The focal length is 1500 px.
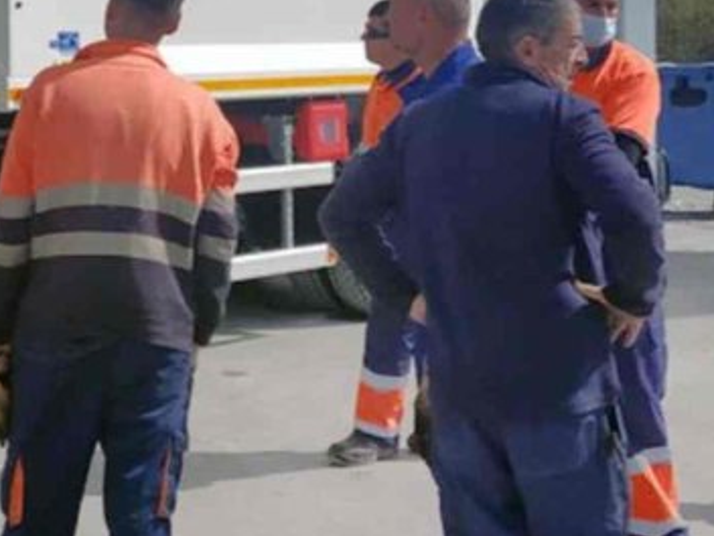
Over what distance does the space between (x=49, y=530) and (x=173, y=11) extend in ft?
4.10

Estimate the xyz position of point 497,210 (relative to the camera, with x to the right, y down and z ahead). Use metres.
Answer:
(0.27, -0.11, 2.89)

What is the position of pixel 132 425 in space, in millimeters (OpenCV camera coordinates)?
(-513, 359, 3423)

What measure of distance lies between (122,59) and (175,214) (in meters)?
0.38

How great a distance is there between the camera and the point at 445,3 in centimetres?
379

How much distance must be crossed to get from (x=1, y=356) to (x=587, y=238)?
136cm

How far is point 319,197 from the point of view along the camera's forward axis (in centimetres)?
770

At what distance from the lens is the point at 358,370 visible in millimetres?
7110

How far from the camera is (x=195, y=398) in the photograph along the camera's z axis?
6.44 m

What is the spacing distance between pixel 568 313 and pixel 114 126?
110 cm

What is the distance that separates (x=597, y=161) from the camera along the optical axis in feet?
9.47

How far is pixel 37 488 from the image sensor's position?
3430 mm

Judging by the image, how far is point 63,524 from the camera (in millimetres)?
3468

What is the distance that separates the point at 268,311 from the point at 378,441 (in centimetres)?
299

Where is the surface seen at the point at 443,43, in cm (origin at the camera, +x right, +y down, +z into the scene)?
(22, -57, 381)

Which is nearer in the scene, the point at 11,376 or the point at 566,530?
the point at 566,530

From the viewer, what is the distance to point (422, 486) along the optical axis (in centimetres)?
530

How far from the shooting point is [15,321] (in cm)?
343

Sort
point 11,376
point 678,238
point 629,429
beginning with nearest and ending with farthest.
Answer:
point 11,376 < point 629,429 < point 678,238

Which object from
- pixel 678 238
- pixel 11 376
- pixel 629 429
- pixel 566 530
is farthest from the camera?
pixel 678 238

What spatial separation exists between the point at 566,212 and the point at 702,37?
32202mm

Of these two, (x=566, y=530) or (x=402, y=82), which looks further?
(x=402, y=82)

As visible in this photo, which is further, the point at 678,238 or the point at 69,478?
the point at 678,238
